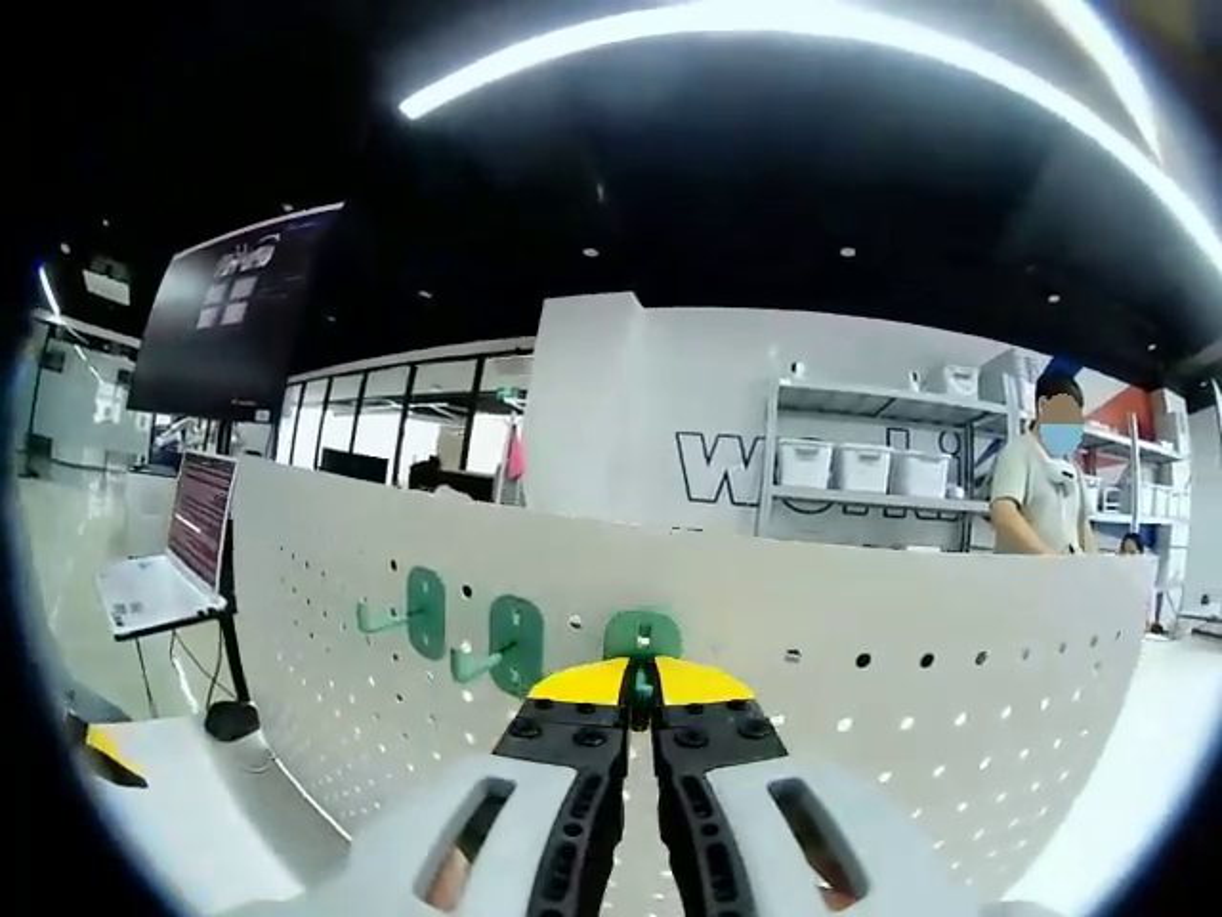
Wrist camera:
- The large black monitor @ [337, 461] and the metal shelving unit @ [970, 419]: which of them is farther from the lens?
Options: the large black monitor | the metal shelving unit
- the large black monitor
